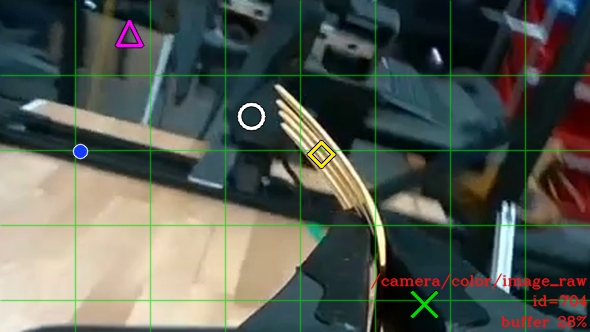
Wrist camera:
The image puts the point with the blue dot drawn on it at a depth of 70.7 cm.
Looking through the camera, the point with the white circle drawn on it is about 64.5 cm away.
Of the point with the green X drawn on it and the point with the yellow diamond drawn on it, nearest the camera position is the point with the green X drawn on it.
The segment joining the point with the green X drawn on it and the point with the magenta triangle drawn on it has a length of 354.9 cm.
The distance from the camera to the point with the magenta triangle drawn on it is 329.5 cm.
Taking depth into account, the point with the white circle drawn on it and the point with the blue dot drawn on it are 26.3 cm apart.
